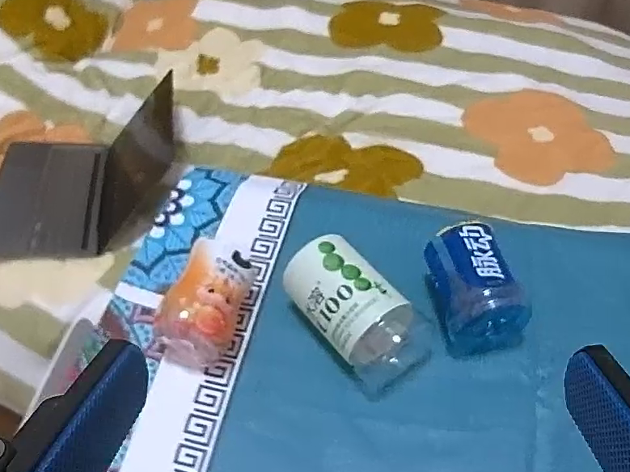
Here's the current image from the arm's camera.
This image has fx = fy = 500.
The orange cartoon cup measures 2.1 inches across.
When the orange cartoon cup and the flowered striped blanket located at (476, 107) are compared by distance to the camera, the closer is the orange cartoon cup.
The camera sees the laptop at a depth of 28.7 inches.
